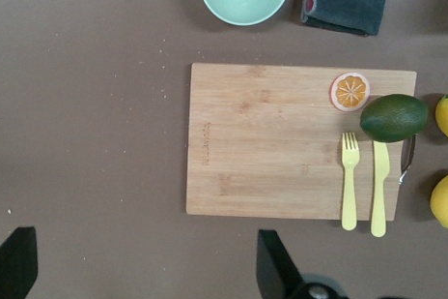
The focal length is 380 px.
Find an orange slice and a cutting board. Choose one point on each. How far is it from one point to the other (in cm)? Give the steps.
Orange slice: at (350, 93), depth ~ 54.2 cm
Cutting board: at (266, 130), depth ~ 56.0 cm
Gap across the image ~ 13.1 cm
Depth gap = 56.0 - 54.2 = 1.8 cm
Total distance = sqrt(gap across the image**2 + depth gap**2) = sqrt(13.1**2 + 1.8**2) = 13.2 cm
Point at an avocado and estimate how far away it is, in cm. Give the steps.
Position in the image: (392, 117)
Edge pixels: (394, 94), (394, 141)
Size in pixels = 141 - 94 = 47 px
True size ~ 6.4 cm
Distance from the camera = focal length * true size / size in pixels = 380 * 6.4 / 47 = 51.7 cm
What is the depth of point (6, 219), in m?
0.62
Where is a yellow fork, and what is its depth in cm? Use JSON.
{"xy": [350, 141], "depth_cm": 55.3}
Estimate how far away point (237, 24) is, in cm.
54.7
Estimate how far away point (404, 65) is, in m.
0.55
